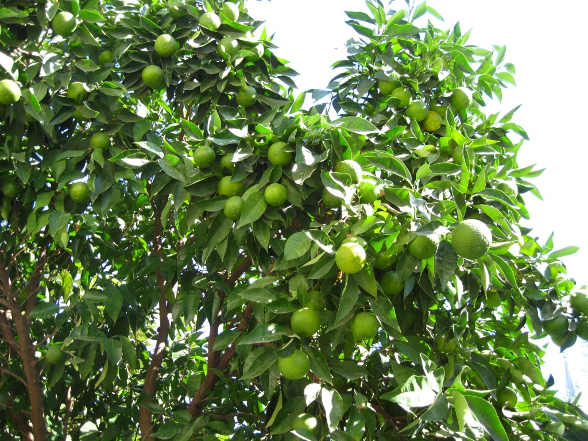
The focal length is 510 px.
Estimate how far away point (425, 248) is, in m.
1.598
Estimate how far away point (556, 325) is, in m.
2.002
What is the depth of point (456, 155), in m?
2.025
